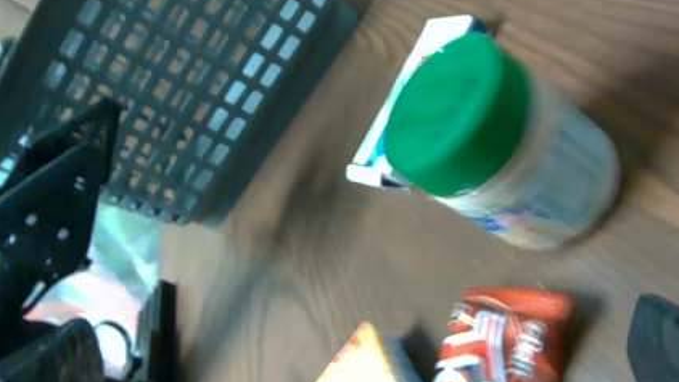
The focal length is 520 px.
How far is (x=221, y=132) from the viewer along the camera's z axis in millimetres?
586

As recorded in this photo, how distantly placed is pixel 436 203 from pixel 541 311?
0.386ft

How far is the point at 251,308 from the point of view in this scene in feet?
1.532

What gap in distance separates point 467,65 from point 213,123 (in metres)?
0.424

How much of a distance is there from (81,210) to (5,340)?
13.9 centimetres

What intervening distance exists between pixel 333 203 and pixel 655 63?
10.09 inches

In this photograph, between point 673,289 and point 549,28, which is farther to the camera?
point 549,28

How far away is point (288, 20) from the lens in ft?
1.771

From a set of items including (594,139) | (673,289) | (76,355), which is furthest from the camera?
(594,139)

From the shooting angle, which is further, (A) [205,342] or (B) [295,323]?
(A) [205,342]

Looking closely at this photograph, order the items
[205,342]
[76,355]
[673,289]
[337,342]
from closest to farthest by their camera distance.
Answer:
[76,355] < [673,289] < [337,342] < [205,342]

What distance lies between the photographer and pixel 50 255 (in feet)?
1.185

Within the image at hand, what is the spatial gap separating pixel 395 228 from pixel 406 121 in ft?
0.448

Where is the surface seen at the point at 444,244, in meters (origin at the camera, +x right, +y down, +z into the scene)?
(0.060, 0.030, 0.296)

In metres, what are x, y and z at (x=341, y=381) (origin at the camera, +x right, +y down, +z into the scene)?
(0.001, 0.097, 0.274)

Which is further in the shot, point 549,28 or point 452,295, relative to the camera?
point 549,28

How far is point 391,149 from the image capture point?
220 millimetres

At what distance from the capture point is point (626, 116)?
23.1cm

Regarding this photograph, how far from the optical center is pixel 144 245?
105.0cm

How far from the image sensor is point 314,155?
1.669ft

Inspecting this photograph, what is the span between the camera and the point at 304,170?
511 mm

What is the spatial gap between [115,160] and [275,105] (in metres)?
0.183

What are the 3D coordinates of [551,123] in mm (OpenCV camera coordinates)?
(81, -26, 196)
